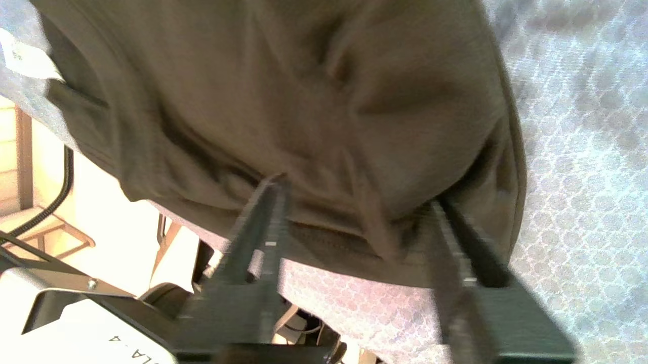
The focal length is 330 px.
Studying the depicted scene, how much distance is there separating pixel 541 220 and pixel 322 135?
0.094 m

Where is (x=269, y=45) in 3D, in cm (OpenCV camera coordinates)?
(-2.0, -5.1, 11.9)

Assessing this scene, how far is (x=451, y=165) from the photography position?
102mm

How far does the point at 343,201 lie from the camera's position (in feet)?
0.428

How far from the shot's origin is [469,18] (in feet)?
0.308

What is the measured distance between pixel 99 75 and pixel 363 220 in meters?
0.140

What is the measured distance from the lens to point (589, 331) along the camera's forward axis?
0.130 metres

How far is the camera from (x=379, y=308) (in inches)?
6.90

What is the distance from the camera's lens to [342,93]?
11.6 cm

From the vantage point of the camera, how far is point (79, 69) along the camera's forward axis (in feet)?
0.550

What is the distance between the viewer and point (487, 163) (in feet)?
0.355

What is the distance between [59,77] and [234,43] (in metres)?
0.116

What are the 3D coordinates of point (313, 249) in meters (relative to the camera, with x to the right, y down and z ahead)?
(-0.005, 0.030, 0.145)

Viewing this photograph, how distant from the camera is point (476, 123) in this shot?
9.8 cm

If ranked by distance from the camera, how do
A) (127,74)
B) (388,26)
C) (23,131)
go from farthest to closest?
1. (23,131)
2. (127,74)
3. (388,26)

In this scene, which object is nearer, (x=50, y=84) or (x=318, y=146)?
(x=318, y=146)

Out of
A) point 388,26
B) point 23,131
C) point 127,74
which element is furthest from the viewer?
point 23,131

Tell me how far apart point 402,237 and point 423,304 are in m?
0.063

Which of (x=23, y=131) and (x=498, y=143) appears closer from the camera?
(x=498, y=143)

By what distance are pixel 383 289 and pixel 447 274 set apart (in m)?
0.087

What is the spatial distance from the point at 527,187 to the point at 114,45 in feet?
0.617

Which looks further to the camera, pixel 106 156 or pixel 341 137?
pixel 106 156

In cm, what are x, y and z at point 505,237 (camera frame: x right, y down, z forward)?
(7.3, 2.2, 12.9)
